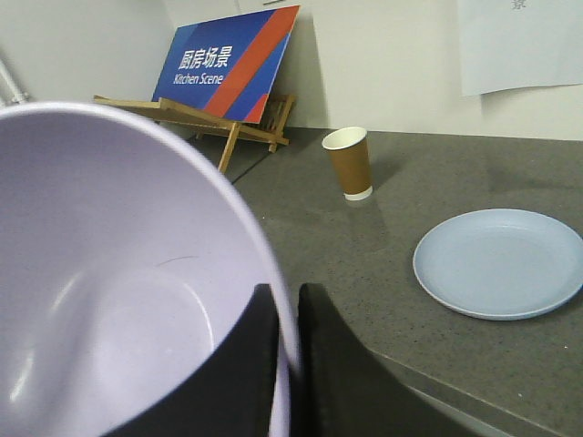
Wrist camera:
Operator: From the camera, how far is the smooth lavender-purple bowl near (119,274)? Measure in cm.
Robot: About 16.3 cm
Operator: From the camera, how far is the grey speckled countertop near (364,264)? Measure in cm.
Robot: About 76.2 cm
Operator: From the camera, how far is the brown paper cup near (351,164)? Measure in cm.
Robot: About 89.0 cm
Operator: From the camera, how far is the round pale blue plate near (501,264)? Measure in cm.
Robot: About 66.1 cm
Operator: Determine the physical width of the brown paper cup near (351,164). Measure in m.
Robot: About 0.072 m
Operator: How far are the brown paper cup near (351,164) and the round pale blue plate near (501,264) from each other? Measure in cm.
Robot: About 33.7 cm
